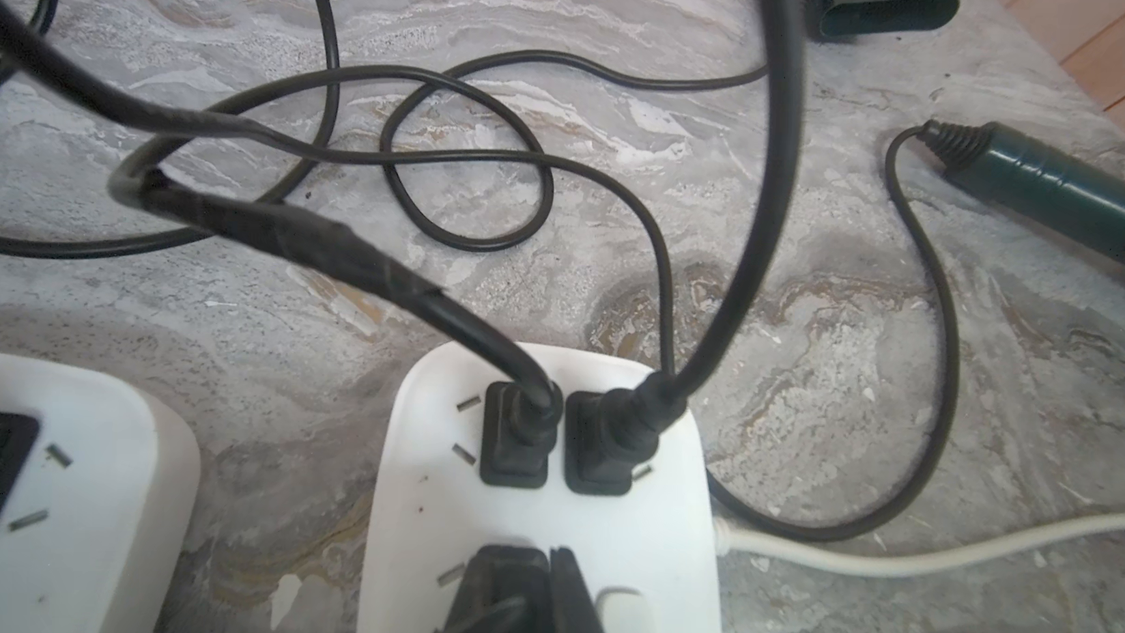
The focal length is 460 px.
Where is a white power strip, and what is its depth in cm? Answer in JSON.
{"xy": [628, 532], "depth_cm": 12.3}
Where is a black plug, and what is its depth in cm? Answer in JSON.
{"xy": [508, 591], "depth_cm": 8.9}
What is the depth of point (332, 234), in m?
0.07
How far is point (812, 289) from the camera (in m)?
0.22
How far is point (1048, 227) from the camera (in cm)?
27.8
